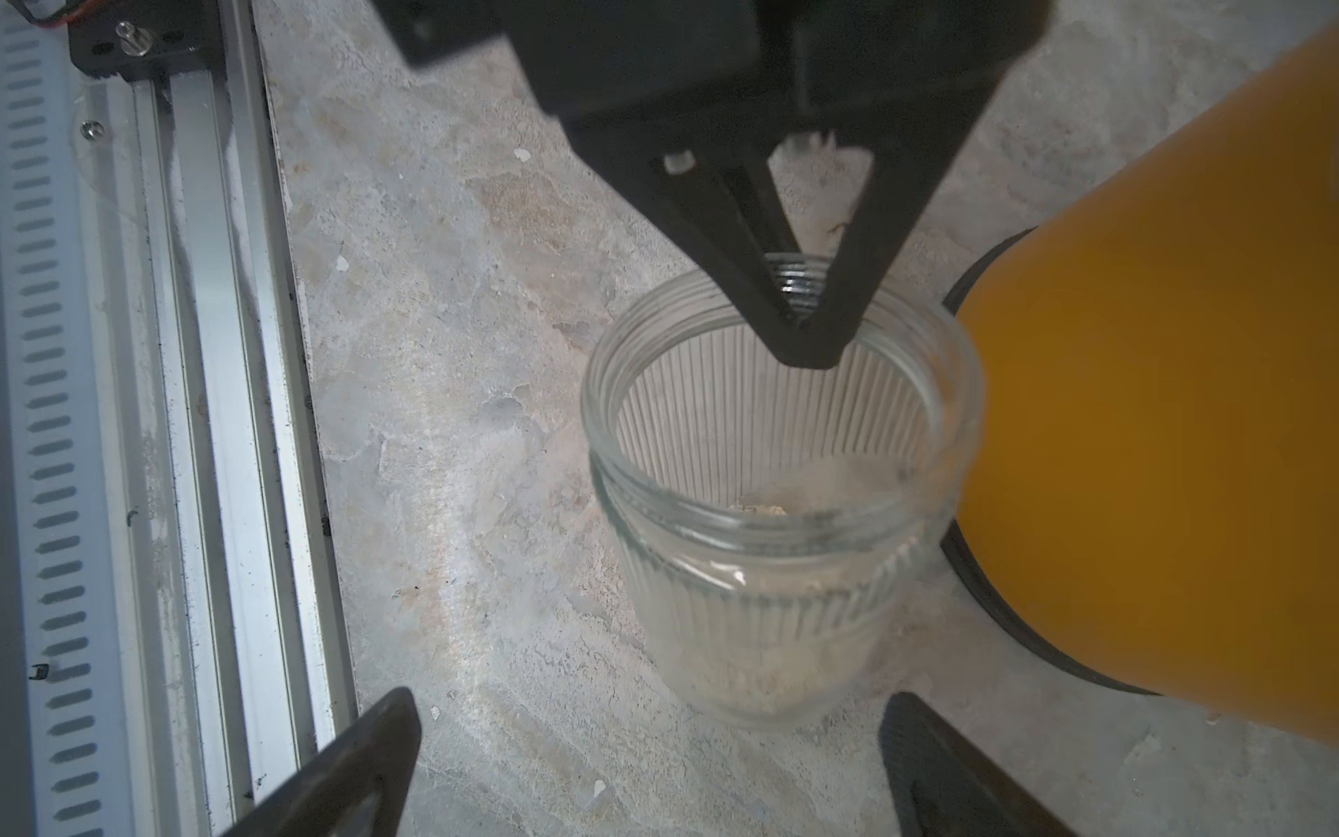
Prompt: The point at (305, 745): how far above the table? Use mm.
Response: 0 mm

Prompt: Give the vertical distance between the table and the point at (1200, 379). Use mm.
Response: 127 mm

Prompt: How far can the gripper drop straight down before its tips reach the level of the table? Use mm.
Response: 139 mm

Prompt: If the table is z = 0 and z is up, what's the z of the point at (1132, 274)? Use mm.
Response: 116 mm

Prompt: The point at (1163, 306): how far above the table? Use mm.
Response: 123 mm

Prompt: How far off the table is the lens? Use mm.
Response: 242 mm

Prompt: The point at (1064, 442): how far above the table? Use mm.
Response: 83 mm

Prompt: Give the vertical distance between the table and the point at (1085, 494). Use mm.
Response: 83 mm

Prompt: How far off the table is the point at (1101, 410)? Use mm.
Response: 99 mm

